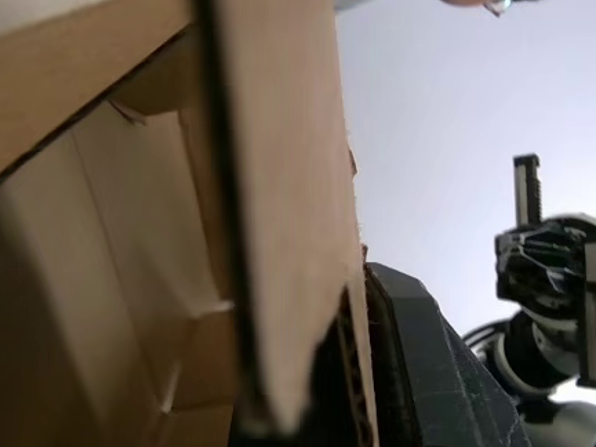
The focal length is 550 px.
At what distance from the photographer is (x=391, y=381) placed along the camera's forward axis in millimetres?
64

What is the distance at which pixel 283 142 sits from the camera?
59mm

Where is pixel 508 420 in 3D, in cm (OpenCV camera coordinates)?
(2.5, 2.3, 6.3)

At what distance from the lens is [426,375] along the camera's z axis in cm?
6.3

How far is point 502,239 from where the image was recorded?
0.276m

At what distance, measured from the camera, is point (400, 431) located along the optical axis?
60 millimetres

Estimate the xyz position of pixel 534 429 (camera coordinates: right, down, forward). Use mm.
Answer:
(168, 147, 379)

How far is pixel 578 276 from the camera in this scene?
24.3 cm

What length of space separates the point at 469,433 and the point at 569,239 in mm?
220

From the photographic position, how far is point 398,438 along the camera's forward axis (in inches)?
2.35

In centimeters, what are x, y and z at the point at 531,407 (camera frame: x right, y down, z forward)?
(17.0, 13.4, 38.9)

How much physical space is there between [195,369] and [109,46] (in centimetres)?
14.1

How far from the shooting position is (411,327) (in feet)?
0.226

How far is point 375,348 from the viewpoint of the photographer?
0.070 metres
